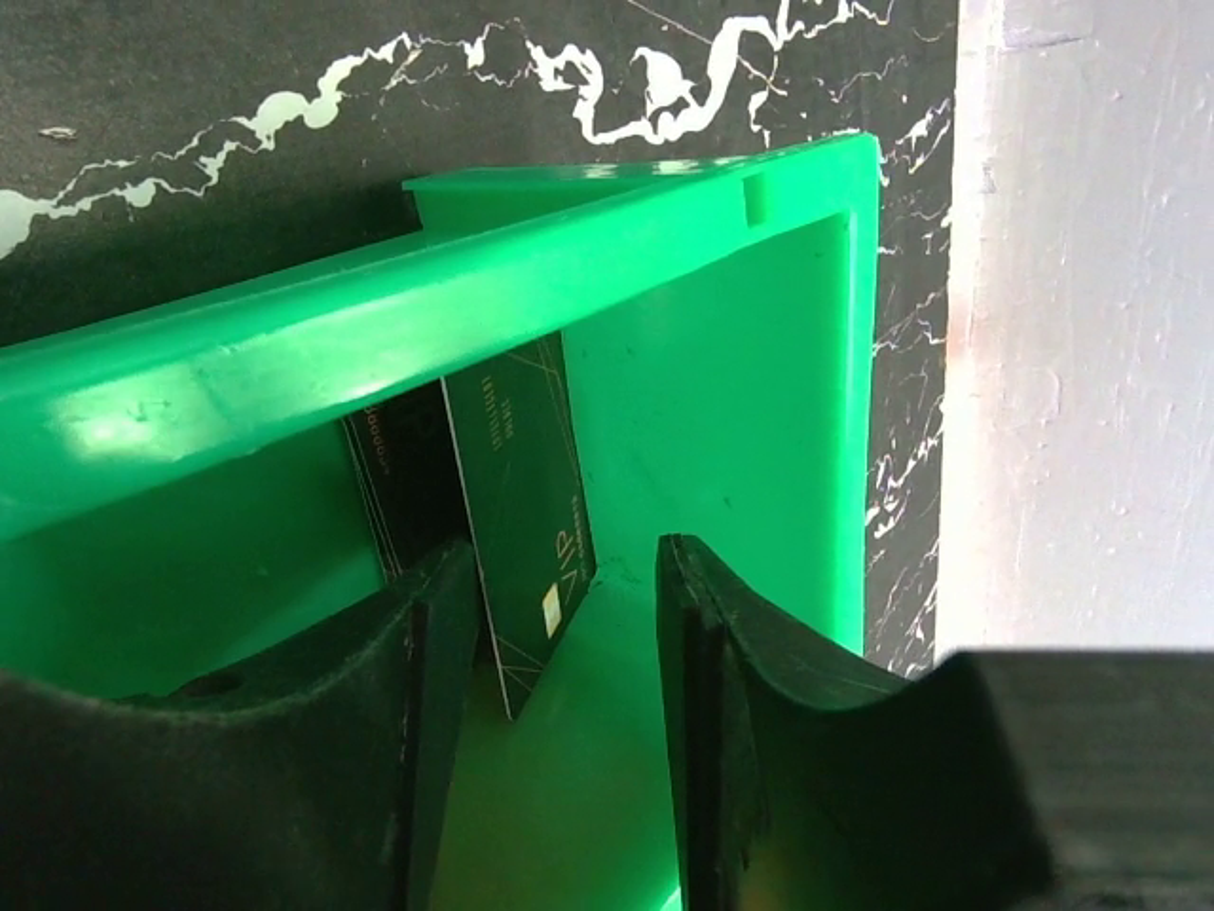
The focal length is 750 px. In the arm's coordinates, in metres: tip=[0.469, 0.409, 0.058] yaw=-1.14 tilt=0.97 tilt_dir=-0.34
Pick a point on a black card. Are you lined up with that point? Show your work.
Black card: pixel (516, 501)
Going straight down, the gripper lands at: (512, 526)
Error right in the image ≈ 0.003 m
Error up in the image ≈ 0.005 m
Image right, in the arm's axes = (cos(yaw), sin(yaw)) = (cos(-1.14), sin(-1.14)) = (0.418, -0.909)
Image up, in the arm's axes = (-sin(yaw), cos(yaw)) = (0.909, 0.418)
Move = error right · image right + error up · image up = 0.003 · (0.418, -0.909) + 0.005 · (0.909, 0.418) = (0.006, -0.001) m
Target = tip + move = (0.469, 0.409) + (0.006, -0.001) = (0.475, 0.408) m
Distance to move = √(0.006² + (-0.001)²) = 0.006 m
Lined up (within 0.02 m)? 0.006 < 0.02, so yes
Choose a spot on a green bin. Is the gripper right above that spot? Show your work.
Green bin: pixel (759, 342)
Going straight down, the gripper lands at: (512, 526)
Error right in the image ≈ 0.021 m
Error up in the image ≈ 0.041 m
Image right, in the arm's axes = (cos(yaw), sin(yaw)) = (cos(-1.14), sin(-1.14)) = (0.418, -0.909)
Image up, in the arm's axes = (-sin(yaw), cos(yaw)) = (0.909, 0.418)
Move = error right · image right + error up · image up = 0.021 · (0.418, -0.909) + 0.041 · (0.909, 0.418) = (0.046, -0.002) m
Target = tip + move = (0.469, 0.409) + (0.046, -0.002) = (0.515, 0.407) m
Distance to move = √(0.046² + (-0.002)²) = 0.046 m
Lined up (within 0.02 m)? 0.046 ≥ 0.02, so no
